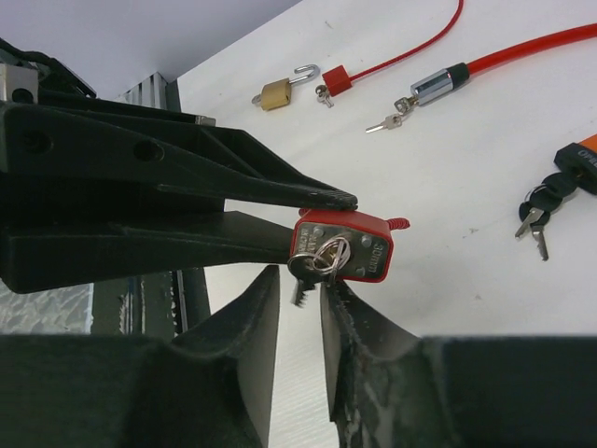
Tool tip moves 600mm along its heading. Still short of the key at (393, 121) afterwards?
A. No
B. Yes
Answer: A. No
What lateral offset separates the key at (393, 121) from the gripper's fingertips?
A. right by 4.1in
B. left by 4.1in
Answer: A. right by 4.1in
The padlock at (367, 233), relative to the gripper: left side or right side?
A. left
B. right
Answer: B. right
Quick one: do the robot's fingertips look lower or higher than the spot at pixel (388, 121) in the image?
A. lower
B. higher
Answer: A. lower
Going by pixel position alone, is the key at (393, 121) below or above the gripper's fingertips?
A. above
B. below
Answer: A. above
